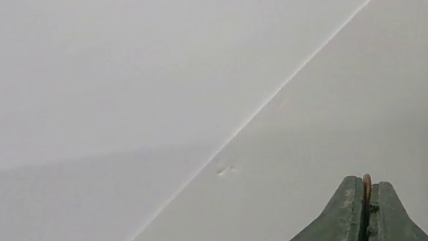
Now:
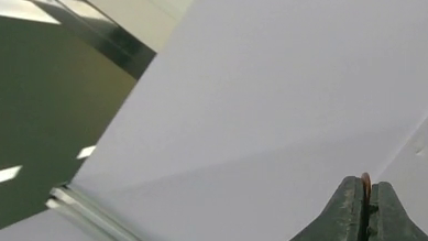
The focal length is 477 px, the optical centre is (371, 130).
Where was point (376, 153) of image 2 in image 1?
[176, 171]
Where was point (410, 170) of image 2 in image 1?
[211, 189]
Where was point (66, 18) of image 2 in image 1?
out of view
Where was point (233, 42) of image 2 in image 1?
[17, 36]
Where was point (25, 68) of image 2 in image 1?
out of view
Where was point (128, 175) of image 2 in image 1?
out of view
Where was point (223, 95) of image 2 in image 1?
out of view
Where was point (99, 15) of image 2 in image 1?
out of view
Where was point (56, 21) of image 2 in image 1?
out of view
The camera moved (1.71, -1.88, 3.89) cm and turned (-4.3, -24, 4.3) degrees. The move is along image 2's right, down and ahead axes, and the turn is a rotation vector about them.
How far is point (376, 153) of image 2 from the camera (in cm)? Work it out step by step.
Match in image 1: (176, 171)
Lens distortion: small
Without the rotation = (176, 171) rotated by (4.3, 24, -4.3) degrees = (388, 139)
Parallax in y = 139 - 153 = -14 px
Pixels from centre = 139 - 130 = 9 px
Depth = (focal length · move down - pixels from centre · move ahead) / parallax = (477 · (-1.88) - 9 · 3.89) / (-14) = (-896.76 - 35.01) / (-14) = -931.77 / (-14) = 66.6 cm
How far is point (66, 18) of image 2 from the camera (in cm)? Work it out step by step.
Match in image 1: out of view, so can't triangulate
Depth ≈ 69.1 cm
